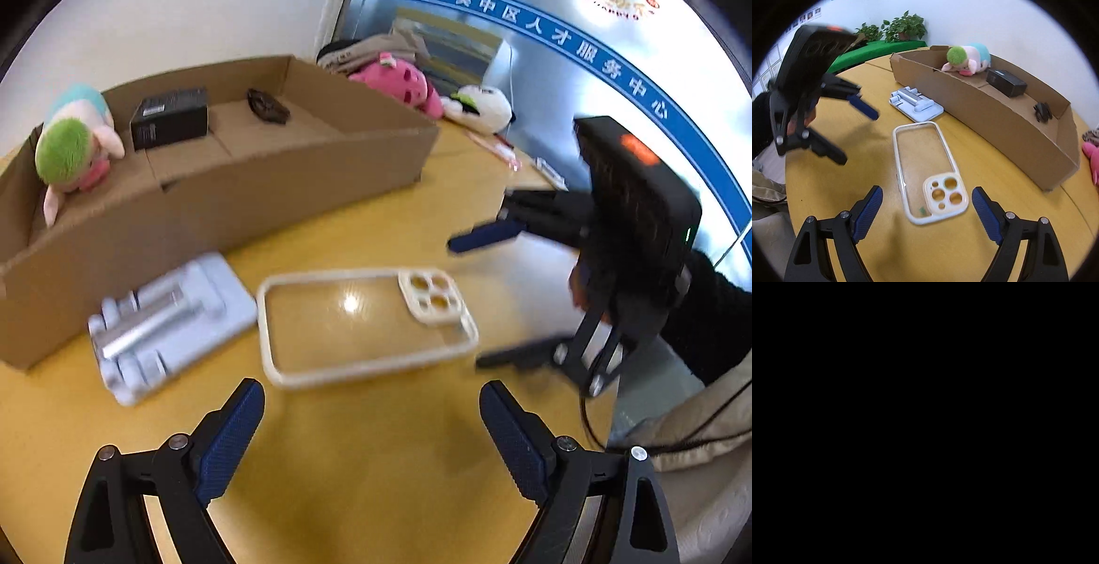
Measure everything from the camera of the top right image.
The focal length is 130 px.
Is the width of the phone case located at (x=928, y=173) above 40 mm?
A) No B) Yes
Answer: B
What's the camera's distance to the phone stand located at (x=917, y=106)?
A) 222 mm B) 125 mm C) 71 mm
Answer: A
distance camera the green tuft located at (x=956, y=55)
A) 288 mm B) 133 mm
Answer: A
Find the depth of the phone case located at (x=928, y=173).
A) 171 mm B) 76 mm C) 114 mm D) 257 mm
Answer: A
